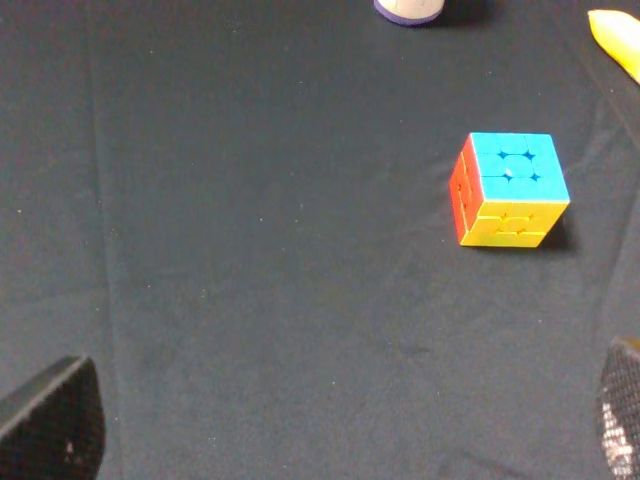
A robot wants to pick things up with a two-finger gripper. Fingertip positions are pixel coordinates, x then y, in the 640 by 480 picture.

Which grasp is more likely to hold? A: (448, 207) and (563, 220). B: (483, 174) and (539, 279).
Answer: A

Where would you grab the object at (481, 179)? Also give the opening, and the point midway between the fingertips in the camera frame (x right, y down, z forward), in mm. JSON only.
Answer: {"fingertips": [[450, 210], [562, 217]], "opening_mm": 77, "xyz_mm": [121, -20, 407]}

